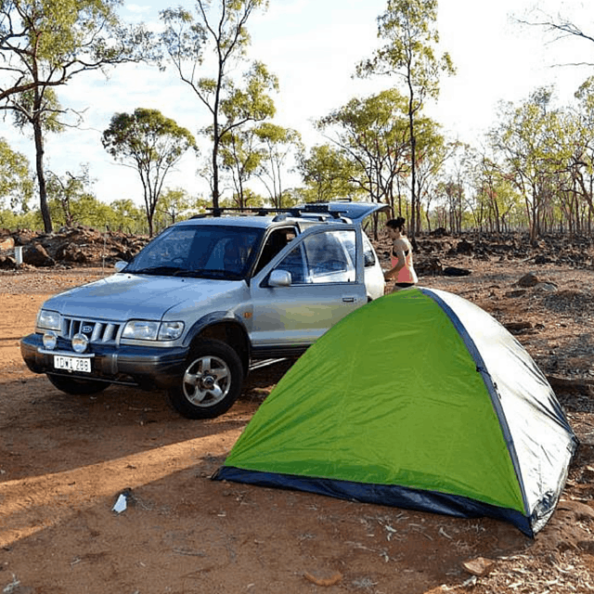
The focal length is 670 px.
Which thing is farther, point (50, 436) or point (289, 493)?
point (50, 436)

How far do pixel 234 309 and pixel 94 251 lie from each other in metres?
21.6

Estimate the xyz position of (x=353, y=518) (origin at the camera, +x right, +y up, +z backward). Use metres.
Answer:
(0.36, -1.43, -4.31)

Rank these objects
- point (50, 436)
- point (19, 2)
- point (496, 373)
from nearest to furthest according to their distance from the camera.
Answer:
point (496, 373)
point (50, 436)
point (19, 2)

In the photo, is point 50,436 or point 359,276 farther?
point 359,276

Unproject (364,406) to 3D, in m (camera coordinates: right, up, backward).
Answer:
(0.48, -0.78, -4.75)

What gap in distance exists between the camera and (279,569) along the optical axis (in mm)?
3674

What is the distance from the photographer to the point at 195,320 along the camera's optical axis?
5.96m

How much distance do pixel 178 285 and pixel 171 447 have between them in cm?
156

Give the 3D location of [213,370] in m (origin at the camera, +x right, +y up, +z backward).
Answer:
(-0.77, -0.68, -6.17)

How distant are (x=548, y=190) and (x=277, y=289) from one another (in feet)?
158

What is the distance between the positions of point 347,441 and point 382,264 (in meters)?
22.0

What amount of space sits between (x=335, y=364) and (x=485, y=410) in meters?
1.16

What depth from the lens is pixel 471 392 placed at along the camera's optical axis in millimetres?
4516

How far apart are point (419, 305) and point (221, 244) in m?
2.71

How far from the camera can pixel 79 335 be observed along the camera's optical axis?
5.86m

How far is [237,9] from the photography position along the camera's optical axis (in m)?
30.2

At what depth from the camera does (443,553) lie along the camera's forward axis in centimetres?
389

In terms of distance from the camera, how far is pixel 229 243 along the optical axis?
6.97 metres

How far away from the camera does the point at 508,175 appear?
43.6 m

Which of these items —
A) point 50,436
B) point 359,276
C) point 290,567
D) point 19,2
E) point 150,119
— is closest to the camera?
point 290,567

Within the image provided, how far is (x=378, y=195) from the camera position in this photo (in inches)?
1832

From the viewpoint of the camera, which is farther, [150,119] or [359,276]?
[150,119]
